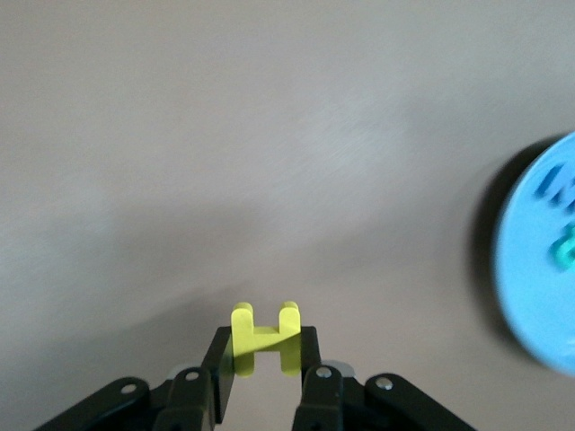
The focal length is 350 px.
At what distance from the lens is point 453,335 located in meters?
0.28

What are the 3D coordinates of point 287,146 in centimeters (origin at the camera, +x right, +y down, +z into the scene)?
(-0.2, -5.0, 24.9)

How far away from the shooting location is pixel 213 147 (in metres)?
0.24

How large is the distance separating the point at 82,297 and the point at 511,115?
1.136ft

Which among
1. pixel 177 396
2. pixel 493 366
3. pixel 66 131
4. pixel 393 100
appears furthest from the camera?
pixel 493 366

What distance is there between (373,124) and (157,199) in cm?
16.4

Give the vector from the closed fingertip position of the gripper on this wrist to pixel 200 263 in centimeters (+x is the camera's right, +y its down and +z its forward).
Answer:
(-5.2, -2.7, 8.1)

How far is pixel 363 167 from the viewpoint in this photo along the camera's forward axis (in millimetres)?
258

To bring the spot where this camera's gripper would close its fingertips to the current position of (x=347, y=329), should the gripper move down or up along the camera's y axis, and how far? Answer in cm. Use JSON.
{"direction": "down", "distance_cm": 2.5}

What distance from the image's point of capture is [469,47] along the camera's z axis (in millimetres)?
264

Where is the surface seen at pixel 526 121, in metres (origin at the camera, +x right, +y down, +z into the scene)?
(0.188, -0.076, 0.274)

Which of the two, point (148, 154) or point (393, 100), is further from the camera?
point (393, 100)

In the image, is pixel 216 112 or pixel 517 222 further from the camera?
pixel 517 222

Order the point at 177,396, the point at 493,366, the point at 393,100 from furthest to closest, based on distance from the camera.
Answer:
the point at 493,366 → the point at 393,100 → the point at 177,396

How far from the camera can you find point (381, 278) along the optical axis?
264 millimetres

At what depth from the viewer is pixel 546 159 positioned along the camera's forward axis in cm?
26.0

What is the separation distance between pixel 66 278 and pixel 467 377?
1.023 feet

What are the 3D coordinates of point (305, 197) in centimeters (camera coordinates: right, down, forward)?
(1.2, -1.4, 25.3)

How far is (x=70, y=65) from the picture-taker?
22.5cm

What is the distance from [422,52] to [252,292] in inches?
8.62

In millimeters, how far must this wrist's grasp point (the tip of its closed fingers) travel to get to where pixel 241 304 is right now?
25

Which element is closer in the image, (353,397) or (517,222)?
(353,397)

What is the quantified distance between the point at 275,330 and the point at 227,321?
10.9 cm

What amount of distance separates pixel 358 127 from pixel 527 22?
16.2 cm

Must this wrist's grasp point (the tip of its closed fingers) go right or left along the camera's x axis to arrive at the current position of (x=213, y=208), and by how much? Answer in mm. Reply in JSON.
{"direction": "left", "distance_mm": 43}

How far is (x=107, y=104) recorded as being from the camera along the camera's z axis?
0.754 ft

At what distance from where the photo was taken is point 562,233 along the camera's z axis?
0.28 metres
